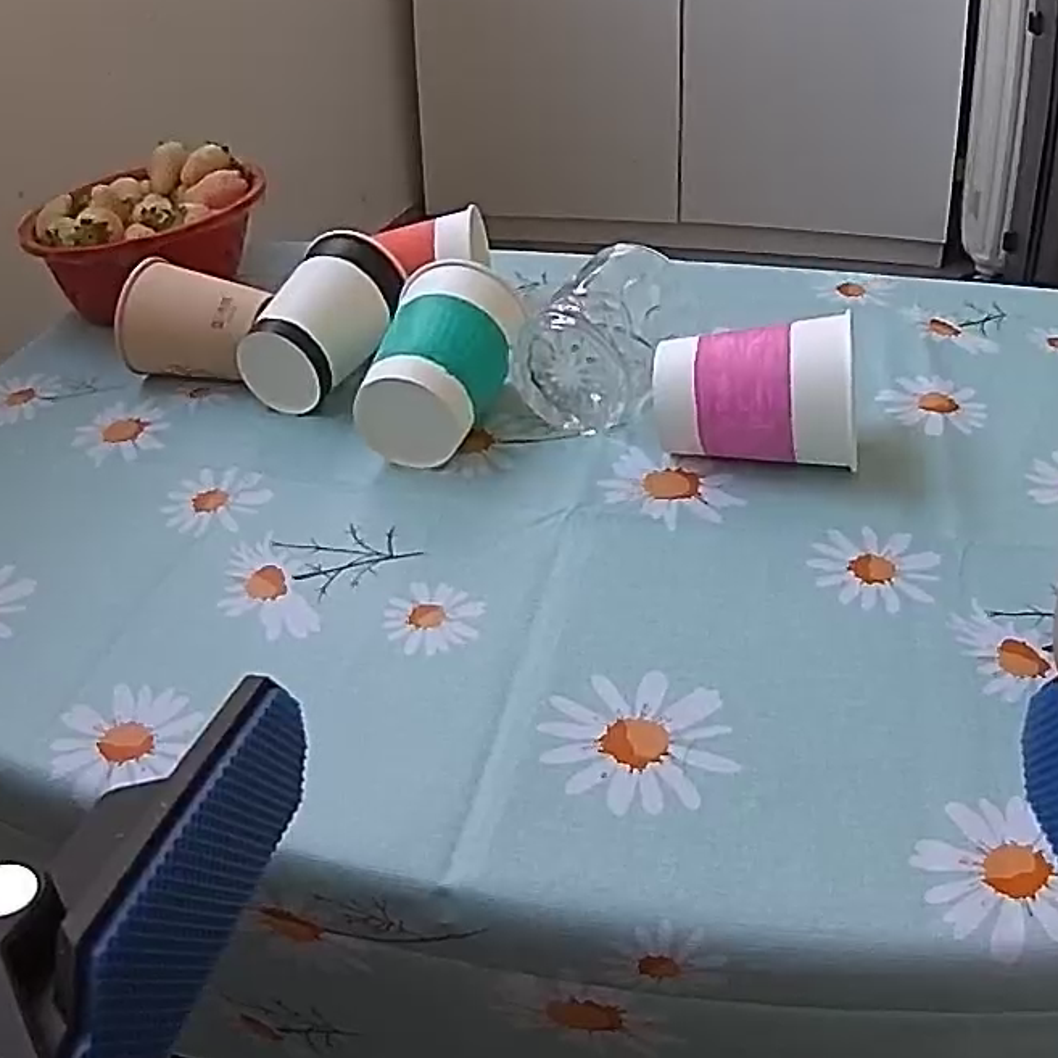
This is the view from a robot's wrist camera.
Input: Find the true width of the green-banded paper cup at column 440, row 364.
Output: 62 mm.
